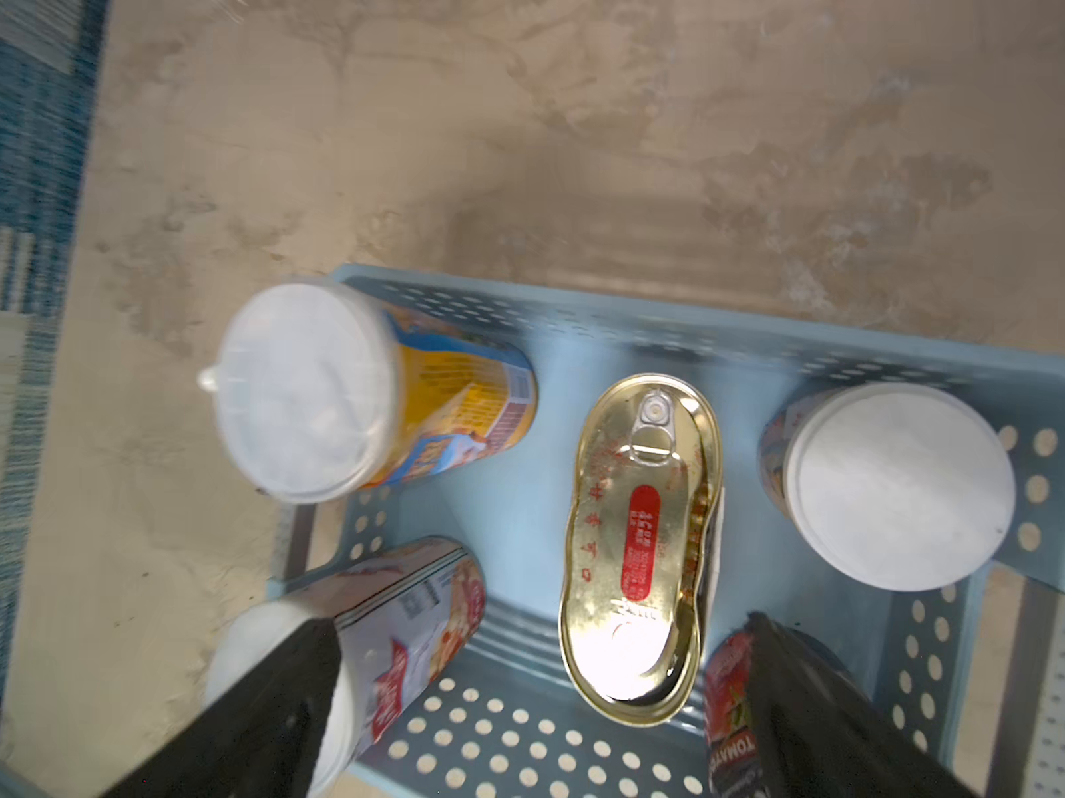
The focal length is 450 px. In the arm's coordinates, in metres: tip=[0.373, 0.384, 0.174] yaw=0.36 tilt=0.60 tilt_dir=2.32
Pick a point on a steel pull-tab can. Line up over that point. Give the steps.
Steel pull-tab can: at (647, 467)
Going straight down, the gripper lands at: (605, 538)
Gap right in the image ≈ 0.019 m
Gap up in the image ≈ 0.030 m
Image right, in the arm's axes = (cos(yaw), sin(yaw)) = (cos(0.36), sin(0.36)) = (0.936, 0.352)
Image up, in the arm's axes = (-sin(yaw), cos(yaw)) = (-0.352, 0.936)
Move = gap right × image right + gap up × image up = 0.019 × (0.936, 0.352) + 0.030 × (-0.352, 0.936) = (0.007, 0.035) m
Goal = tip + move = (0.373, 0.384) + (0.007, 0.035) = (0.380, 0.419) m
Length of the move = √(0.007² + 0.035²) = 0.036 m
Lined up already (within 0.02 m)? 0.036 ≥ 0.02, so no
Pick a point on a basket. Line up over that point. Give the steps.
Basket: at (500, 733)
Going straight down, the gripper lands at: (605, 538)
Gap right in the image ≈ -0.056 m
Gap up in the image ≈ -0.098 m
Image right, in the arm's axes = (cos(yaw), sin(yaw)) = (cos(0.36), sin(0.36)) = (0.936, 0.352)
Image up, in the arm's axes = (-sin(yaw), cos(yaw)) = (-0.352, 0.936)
Move = gap right × image right + gap up × image up = -0.056 × (0.936, 0.352) + (-0.098) × (-0.352, 0.936) = (-0.018, -0.111) m
Goal = tip + move = (0.373, 0.384) + (-0.018, -0.111) = (0.355, 0.273) m
Length of the move = √((-0.018)² + (-0.111)²) = 0.112 m
Lined up already (within 0.02 m)? 0.112 ≥ 0.02, so no
